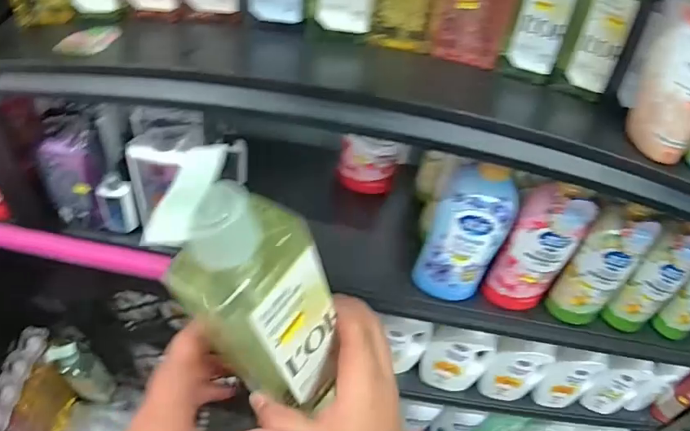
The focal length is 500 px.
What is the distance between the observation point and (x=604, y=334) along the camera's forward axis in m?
0.771

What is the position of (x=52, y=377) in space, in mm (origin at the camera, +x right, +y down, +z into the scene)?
(-519, 295, 763)

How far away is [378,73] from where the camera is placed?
57.6cm

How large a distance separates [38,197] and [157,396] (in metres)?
0.529

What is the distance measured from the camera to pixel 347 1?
511 millimetres

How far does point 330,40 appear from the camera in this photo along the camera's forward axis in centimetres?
56.5

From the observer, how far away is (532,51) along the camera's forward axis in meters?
0.524

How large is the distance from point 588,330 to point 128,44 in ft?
2.697

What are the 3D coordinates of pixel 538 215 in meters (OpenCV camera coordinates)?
(0.254, -0.004, 0.620)

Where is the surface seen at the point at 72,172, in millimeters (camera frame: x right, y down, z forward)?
(-377, -67, 629)

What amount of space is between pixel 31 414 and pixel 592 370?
1078 millimetres

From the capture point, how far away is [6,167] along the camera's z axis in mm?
612

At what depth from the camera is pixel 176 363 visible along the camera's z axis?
288 millimetres

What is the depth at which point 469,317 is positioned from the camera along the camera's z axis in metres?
0.815

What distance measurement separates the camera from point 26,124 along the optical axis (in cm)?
68.6
